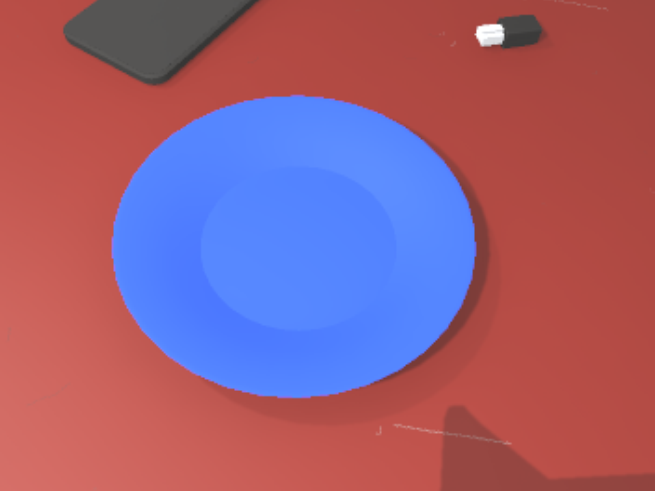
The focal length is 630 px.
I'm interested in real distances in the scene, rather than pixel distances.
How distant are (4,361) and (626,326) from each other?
0.300 meters

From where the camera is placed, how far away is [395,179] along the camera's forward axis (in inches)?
13.61

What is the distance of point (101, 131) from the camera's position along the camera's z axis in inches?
14.60

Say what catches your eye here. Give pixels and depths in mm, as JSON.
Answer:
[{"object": "plate", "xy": [293, 246], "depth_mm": 328}, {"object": "plug", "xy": [510, 32], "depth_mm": 410}, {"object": "phone", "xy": [181, 0], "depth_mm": 420}]

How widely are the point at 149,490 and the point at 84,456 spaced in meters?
0.032

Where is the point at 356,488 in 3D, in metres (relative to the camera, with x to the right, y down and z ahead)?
(0.013, 0.105, 0.267)

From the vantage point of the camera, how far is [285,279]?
1.041 ft

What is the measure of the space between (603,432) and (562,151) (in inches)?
6.77

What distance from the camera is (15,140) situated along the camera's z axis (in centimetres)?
36.5

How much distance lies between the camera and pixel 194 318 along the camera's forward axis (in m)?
0.296

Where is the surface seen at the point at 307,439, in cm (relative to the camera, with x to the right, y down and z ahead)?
(-0.8, 8.7, 27.8)

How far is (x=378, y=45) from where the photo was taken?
41.8cm

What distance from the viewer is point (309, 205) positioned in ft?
1.123

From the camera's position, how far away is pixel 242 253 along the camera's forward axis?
12.79 inches

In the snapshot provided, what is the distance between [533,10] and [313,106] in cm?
19.4
